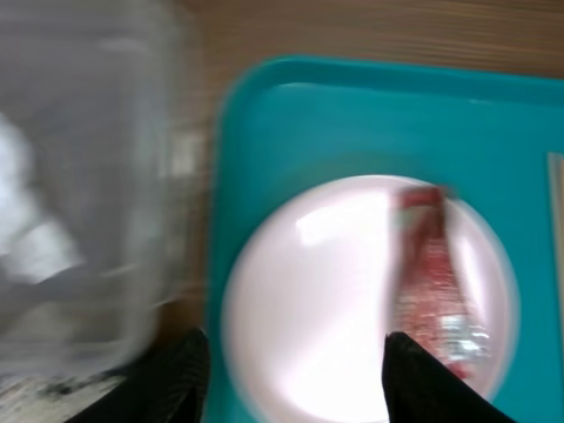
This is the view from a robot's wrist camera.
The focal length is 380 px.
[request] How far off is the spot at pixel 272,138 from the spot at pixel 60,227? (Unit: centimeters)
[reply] 14 cm
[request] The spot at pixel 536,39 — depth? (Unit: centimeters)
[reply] 27 cm
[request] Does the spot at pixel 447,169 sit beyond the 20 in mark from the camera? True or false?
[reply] false
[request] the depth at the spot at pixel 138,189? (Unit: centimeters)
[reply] 24 cm
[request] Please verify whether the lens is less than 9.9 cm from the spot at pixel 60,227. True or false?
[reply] false
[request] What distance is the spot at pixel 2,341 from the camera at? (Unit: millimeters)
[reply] 244 mm
